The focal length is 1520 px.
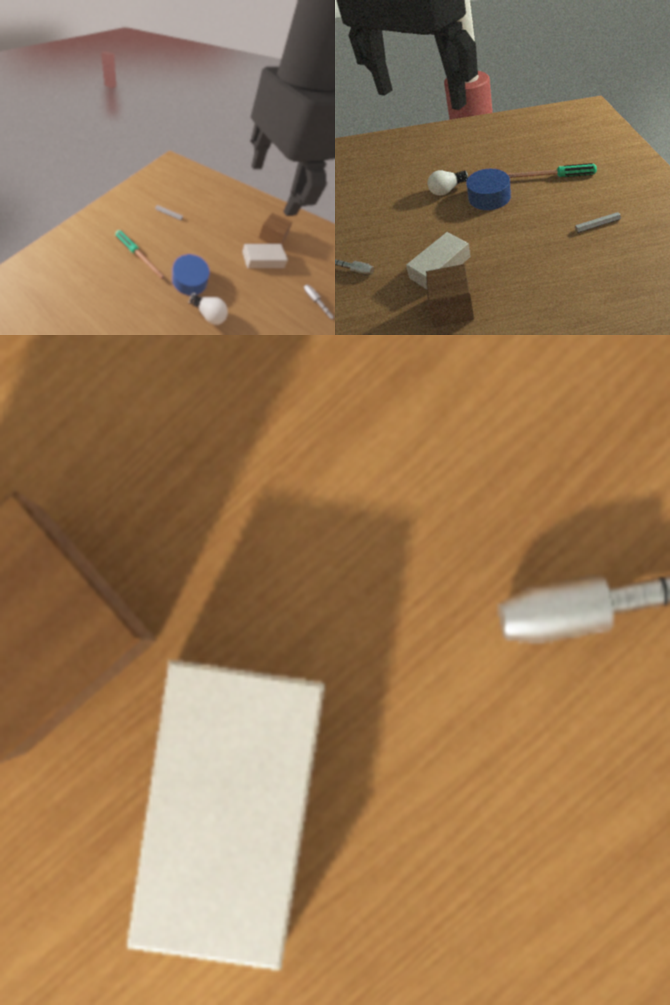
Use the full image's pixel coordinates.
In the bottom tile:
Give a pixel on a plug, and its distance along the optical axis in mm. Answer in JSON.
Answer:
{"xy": [601, 601], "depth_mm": 332}

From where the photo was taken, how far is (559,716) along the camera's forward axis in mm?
345

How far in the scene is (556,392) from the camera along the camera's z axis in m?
0.344

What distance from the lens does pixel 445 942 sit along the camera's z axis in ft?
1.129

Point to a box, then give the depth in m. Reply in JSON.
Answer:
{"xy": [224, 815], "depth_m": 0.320}

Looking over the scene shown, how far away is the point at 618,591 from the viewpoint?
336 millimetres

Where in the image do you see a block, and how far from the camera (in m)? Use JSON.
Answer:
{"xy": [12, 628], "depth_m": 0.301}

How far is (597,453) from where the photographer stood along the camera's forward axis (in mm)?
344
